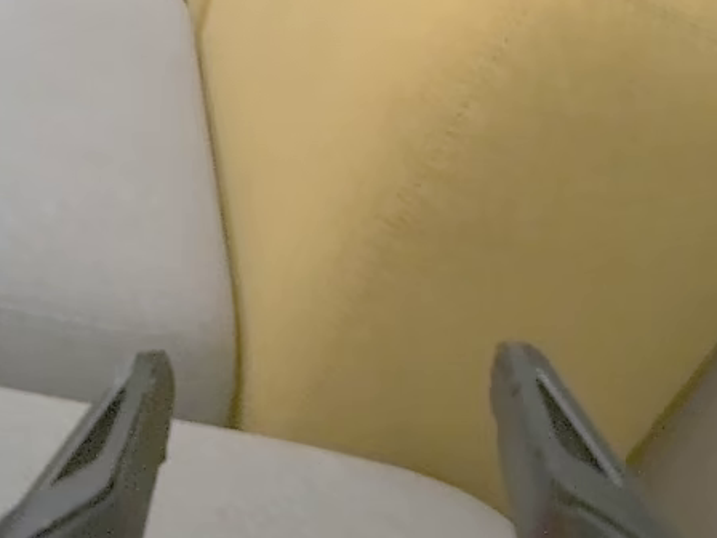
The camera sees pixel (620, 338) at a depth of 55.8 cm.
